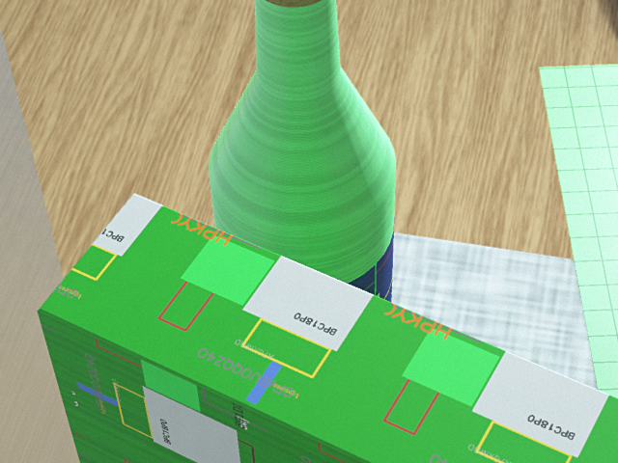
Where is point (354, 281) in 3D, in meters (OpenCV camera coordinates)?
(0.019, 0.020, 0.603)

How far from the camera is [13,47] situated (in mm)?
2158

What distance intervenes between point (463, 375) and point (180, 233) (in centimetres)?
9.7

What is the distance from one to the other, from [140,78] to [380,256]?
60.78 inches

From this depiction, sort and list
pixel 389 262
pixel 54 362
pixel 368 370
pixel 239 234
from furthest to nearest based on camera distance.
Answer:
pixel 389 262
pixel 239 234
pixel 54 362
pixel 368 370

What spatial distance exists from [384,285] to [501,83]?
1.495 metres

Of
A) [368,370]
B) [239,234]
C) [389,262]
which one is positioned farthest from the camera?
[389,262]

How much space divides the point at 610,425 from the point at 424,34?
1793 millimetres

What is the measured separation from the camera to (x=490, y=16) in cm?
217.5

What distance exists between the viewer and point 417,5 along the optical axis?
2.195 m

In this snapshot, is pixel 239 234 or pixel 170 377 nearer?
pixel 170 377

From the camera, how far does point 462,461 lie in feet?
1.283

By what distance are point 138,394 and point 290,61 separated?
0.153m

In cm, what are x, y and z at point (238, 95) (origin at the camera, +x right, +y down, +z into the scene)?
(-9.9, -19.2, 208.3)

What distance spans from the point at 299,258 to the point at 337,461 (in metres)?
0.190

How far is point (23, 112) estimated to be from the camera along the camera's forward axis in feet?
6.801

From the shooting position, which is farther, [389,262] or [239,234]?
[389,262]

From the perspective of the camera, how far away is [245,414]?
40.7cm

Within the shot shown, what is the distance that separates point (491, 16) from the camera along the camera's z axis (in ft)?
7.136

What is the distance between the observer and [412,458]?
0.392 m

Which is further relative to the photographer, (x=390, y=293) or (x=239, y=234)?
(x=390, y=293)

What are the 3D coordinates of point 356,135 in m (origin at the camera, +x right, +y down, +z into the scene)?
(0.018, -0.037, 0.564)

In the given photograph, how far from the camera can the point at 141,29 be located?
2.176 meters
